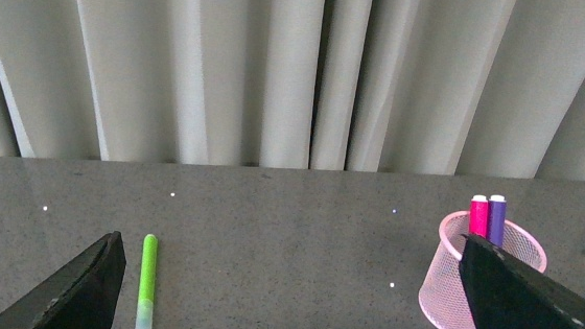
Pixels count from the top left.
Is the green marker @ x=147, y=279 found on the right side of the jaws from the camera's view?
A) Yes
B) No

B) No

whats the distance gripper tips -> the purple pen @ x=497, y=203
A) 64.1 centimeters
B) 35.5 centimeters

B) 35.5 centimeters

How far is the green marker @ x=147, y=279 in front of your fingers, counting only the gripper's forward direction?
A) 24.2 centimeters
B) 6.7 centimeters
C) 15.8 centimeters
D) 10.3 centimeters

A) 24.2 centimeters

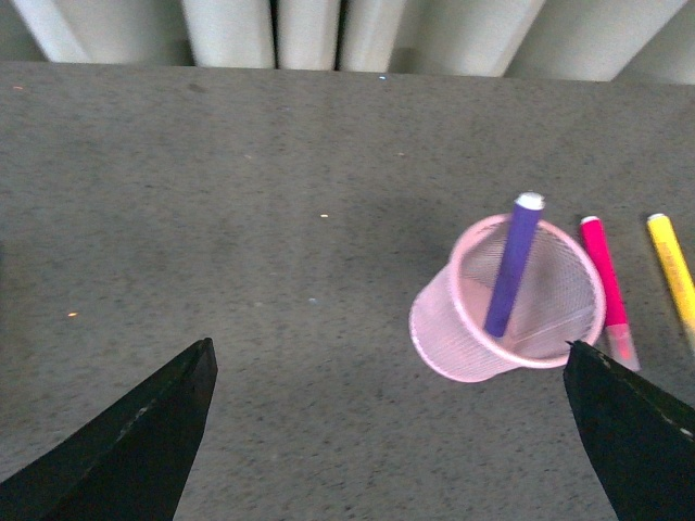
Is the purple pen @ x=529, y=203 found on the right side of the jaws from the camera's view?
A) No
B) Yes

B) Yes

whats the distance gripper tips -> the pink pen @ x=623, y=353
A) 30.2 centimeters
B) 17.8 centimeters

A) 30.2 centimeters

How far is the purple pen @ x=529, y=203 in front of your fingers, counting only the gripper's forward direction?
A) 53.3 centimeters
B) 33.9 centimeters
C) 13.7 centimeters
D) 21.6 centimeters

C) 13.7 centimeters

